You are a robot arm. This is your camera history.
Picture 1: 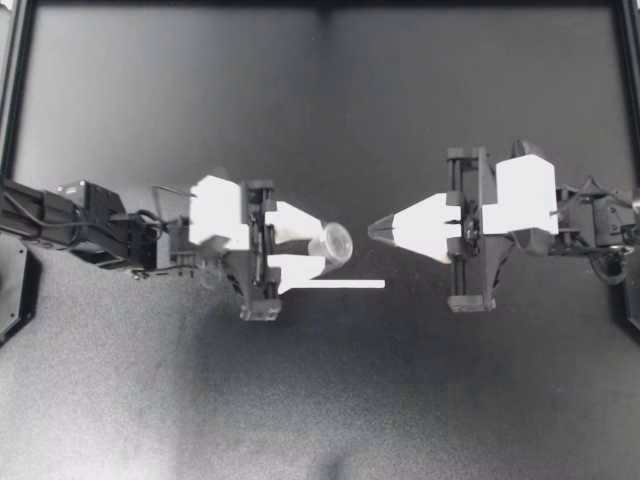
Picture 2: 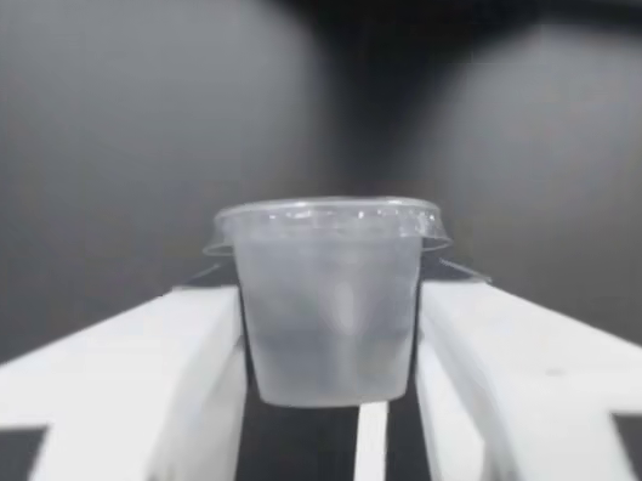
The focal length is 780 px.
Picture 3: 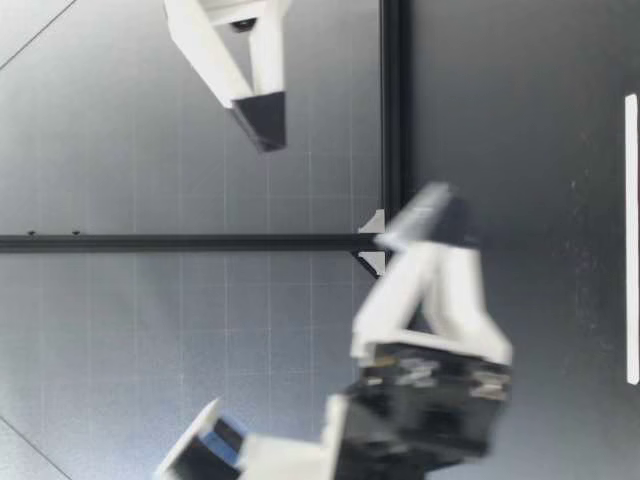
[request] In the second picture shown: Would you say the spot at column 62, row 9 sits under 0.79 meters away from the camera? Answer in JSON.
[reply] {"estimate": true}
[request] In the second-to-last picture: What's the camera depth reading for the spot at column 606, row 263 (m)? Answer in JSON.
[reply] {"estimate_m": 0.275}
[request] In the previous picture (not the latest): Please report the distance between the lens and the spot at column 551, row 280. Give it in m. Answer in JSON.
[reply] {"estimate_m": 0.268}
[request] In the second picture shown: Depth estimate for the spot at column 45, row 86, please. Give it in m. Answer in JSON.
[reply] {"estimate_m": 0.332}
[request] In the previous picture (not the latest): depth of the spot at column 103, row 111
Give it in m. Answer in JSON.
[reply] {"estimate_m": 0.321}
